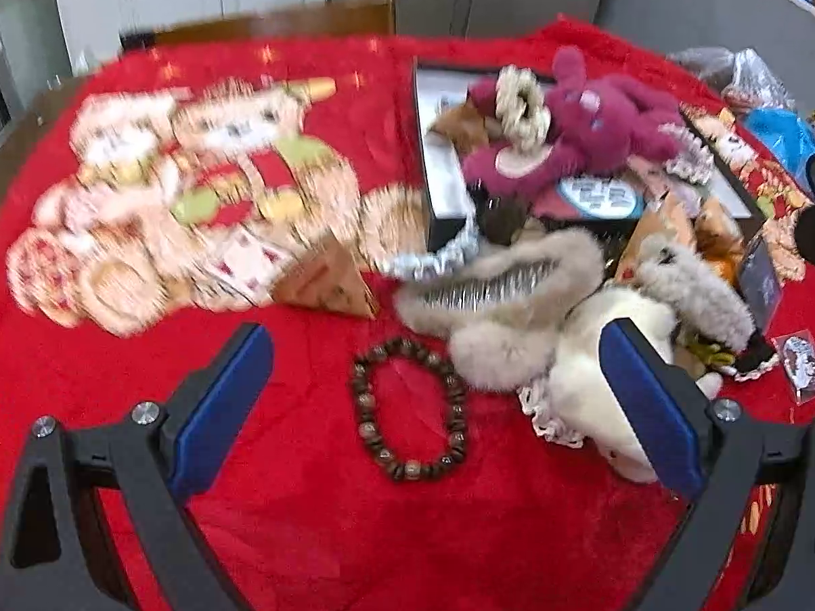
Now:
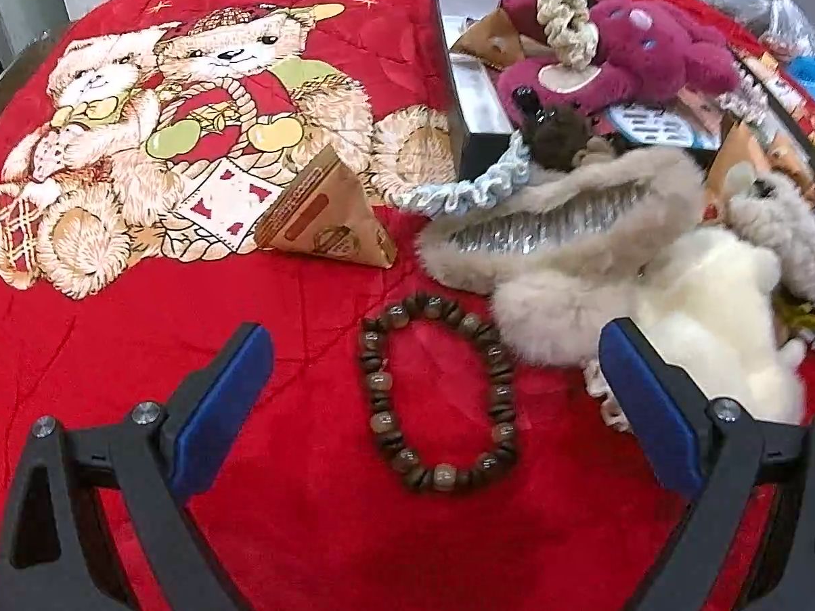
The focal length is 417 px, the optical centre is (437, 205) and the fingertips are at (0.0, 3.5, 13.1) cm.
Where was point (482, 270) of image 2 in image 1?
[442, 321]
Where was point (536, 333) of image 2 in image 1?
[479, 368]
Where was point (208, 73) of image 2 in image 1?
[220, 146]
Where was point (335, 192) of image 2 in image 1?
[332, 261]
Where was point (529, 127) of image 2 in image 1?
[479, 213]
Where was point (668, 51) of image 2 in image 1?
[614, 128]
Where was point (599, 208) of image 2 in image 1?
[527, 276]
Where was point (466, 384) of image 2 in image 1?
[430, 404]
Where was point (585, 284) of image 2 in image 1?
[516, 332]
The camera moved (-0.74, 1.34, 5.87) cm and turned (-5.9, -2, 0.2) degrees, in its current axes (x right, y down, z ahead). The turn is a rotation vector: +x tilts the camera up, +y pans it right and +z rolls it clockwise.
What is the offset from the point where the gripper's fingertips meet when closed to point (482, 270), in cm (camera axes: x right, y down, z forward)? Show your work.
Same point in image 1: (442, 321)
Lens distortion: small
With the camera's turn undone = (442, 321) rotated by (5.9, 2, -0.2) degrees = (457, 276)
Parallax in x = 457 - 482 = -25 px
Pixels from centre = 457 - 437 = 20 px
Depth = (focal length · move right - pixels from centre · move ahead) / parallax = (417 · (-0.74) - 20 · 5.87) / (-25) = (-308.58 - 117.4) / (-25) = -425.98 / (-25) = 17.0 cm
Right of the camera = (x - centre x) · depth / focal length = (482 - 437) · 17.0 / 417 = 1.8 cm
Down from the camera = (y - centre y) · depth / focal length = (270 - 205) · 17.0 / 417 = 2.6 cm
Offset = (right, down, depth) - fingertips = (1.8, 2.6, 17.0) - (0.0, 3.5, 13.1) = (1.8, -0.9, 3.9) cm
Would the fingertips close on that exact spot? no
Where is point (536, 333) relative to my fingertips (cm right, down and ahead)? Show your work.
Same point in image 1: (479, 368)
Lens distortion: small
With the camera's turn undone = (479, 368) rotated by (5.9, 2, -0.2) degrees = (493, 321)
Parallax in x = 493 - 536 = -43 px
Pixels from centre = 493 - 437 = 56 px
Depth = (focal length · move right - pixels from centre · move ahead) / parallax = (417 · (-0.74) - 56 · 5.87) / (-43) = (-308.58 - 328.72) / (-43) = -637.3 / (-43) = 14.8 cm
Right of the camera ≈ 3.7 cm
Down from the camera ≈ 4.8 cm
Offset = (right, down, depth) - fingertips = (3.7, 4.8, 14.8) - (0.0, 3.5, 13.1) = (3.7, 1.3, 1.7) cm
Would the fingertips close on that exact spot? maybe
